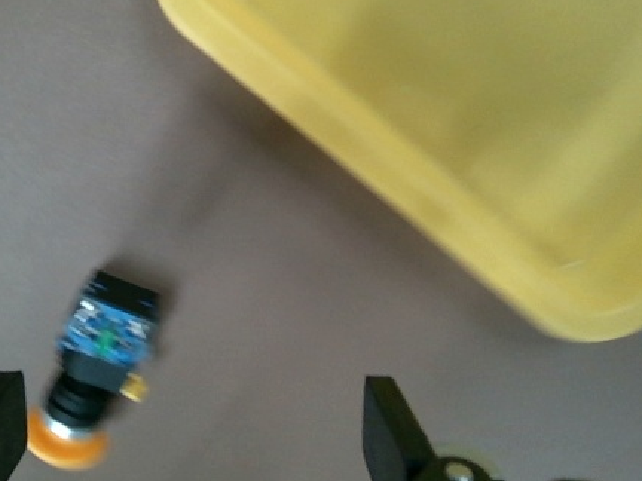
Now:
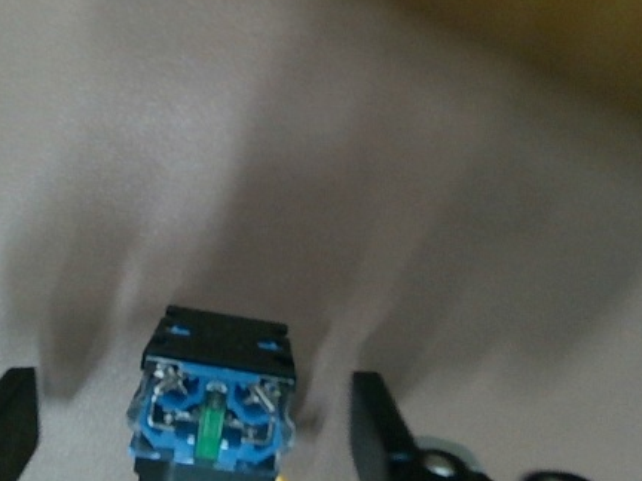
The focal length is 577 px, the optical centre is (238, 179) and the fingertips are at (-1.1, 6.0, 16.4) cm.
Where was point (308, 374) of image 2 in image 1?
[166, 325]
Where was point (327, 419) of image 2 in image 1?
[173, 352]
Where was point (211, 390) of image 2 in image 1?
[111, 320]
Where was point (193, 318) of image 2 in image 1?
[109, 280]
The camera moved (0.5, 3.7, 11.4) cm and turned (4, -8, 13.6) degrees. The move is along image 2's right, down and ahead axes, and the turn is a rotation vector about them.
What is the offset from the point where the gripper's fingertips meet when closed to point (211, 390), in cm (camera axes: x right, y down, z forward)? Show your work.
Same point in image 1: (111, 320)
Lens distortion: small, but the point shifts too little to triangulate reliably
Depth by eye ~ 12.3 cm
Right of the camera = (x - centre x) * depth / focal length = (211 - 238) * 12.3 / 577 = -0.6 cm
Down from the camera = (y - centre y) * depth / focal length = (390 - 179) * 12.3 / 577 = 4.5 cm
From the fingertips = (right, down, depth) - fingertips = (-0.6, 4.5, 12.3) - (-1.1, 6.0, 16.4) = (0.5, -1.5, -4.1) cm
If I closed now, would that point be between the fingertips? no
